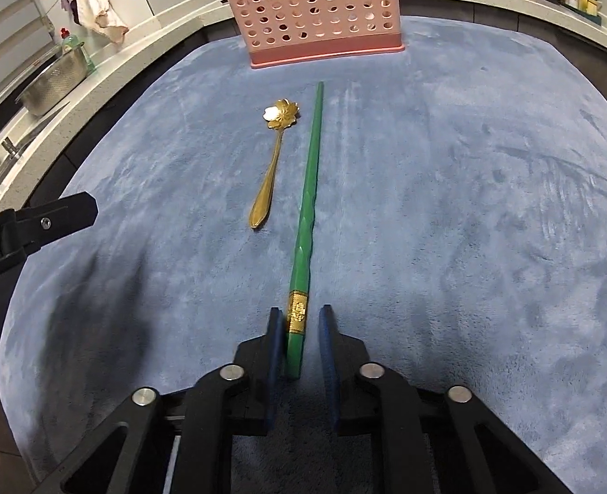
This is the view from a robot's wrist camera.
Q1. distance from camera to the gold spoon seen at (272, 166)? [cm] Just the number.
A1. 18.5

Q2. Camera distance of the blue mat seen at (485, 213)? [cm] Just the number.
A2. 13.2

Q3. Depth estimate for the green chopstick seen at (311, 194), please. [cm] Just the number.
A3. 16.3

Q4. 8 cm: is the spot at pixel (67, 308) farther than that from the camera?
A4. Yes

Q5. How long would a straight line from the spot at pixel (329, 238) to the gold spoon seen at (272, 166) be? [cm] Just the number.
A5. 7.0

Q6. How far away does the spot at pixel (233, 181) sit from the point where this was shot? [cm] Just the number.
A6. 18.8

